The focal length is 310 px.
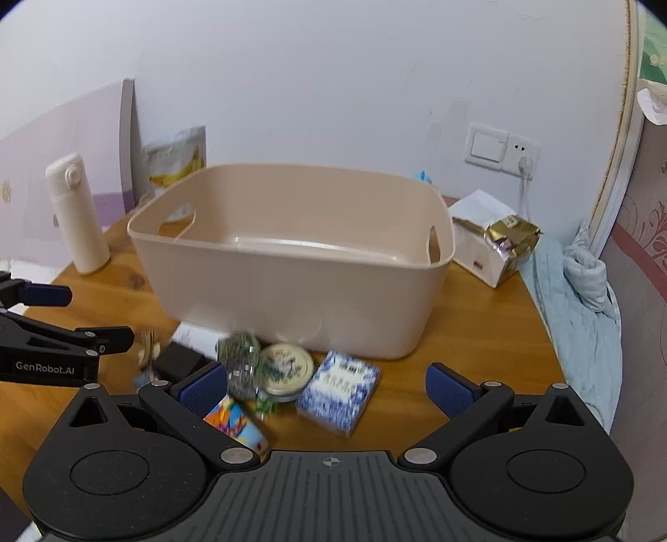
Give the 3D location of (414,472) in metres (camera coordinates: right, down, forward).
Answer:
(0.016, 0.036, 0.053)

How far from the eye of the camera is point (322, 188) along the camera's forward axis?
38.5 centimetres

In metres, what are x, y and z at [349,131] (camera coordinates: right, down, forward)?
(0.035, -0.336, 0.586)

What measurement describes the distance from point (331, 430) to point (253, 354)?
3.41 inches

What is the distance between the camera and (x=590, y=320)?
0.43 m

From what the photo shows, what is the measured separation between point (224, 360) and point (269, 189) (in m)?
0.25

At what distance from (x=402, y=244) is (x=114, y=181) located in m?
0.71

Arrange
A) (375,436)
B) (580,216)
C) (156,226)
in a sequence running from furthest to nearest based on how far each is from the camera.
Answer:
(580,216) → (156,226) → (375,436)

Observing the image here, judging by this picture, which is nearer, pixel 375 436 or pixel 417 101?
pixel 375 436

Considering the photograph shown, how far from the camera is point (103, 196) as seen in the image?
626 mm

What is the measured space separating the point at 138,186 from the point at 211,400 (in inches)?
33.07

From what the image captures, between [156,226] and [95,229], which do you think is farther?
[95,229]

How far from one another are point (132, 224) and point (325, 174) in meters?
0.24

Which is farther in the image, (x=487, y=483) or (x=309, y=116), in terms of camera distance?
(x=309, y=116)

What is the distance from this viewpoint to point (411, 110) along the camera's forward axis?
538 millimetres

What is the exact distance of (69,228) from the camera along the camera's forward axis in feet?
1.05

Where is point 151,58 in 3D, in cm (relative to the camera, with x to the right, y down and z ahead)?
(-43.2, -56.0, 48.5)

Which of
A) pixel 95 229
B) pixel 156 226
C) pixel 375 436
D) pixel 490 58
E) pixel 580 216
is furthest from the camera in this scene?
pixel 580 216

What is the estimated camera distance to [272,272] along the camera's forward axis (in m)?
0.22

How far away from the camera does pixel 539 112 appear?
0.47 metres

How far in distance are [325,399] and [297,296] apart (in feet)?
0.27

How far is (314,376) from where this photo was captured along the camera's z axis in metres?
0.25

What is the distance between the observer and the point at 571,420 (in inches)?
2.53
